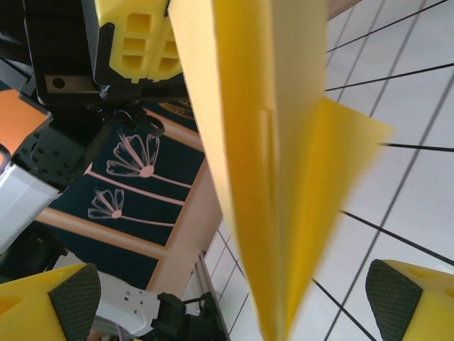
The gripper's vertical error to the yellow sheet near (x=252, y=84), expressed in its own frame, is 0.06 meters up.
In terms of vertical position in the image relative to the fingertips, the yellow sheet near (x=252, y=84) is further up.
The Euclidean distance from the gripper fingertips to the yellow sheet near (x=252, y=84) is 0.06 meters.
